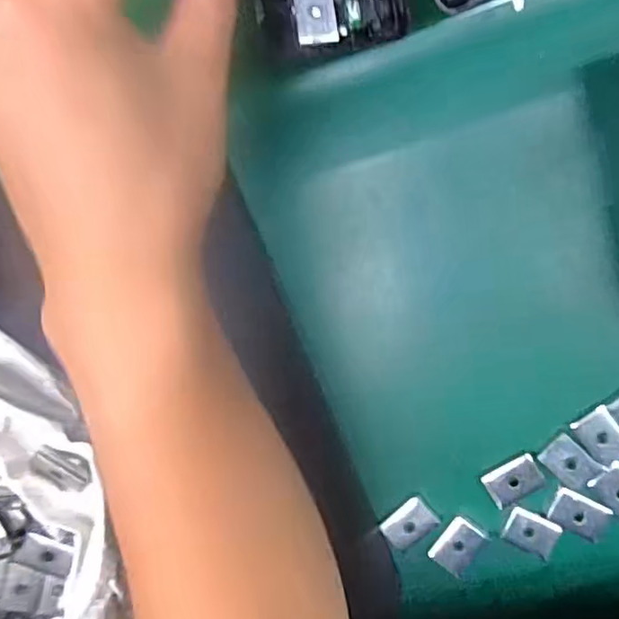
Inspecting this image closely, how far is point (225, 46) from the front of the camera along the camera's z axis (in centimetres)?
18.7

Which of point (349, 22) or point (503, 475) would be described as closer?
point (349, 22)

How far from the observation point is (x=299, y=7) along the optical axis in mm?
254

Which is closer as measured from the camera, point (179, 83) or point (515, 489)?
point (179, 83)

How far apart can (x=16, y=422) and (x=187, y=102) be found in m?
0.197

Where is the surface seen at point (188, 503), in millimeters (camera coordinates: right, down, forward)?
(-40, 65, 210)

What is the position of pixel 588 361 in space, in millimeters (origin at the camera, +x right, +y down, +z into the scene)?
(143, 27, 282)

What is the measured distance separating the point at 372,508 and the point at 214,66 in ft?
0.774

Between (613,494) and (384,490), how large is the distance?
0.384 ft

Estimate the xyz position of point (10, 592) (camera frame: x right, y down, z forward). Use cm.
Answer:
(-16.0, 15.1, 35.4)

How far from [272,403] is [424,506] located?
0.097 meters

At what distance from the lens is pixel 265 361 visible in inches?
11.99

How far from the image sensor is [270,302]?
0.994 feet

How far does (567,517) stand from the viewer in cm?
29.3

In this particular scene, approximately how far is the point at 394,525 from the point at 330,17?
260 millimetres

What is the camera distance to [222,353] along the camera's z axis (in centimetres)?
21.8

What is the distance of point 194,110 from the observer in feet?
0.578

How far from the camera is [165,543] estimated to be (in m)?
0.217

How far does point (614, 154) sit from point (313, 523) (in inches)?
8.69

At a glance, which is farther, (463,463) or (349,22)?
(463,463)

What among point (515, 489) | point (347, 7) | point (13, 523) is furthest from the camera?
point (13, 523)

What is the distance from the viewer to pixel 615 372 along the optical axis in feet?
0.909

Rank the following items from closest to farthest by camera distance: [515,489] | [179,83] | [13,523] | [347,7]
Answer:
[179,83], [347,7], [515,489], [13,523]
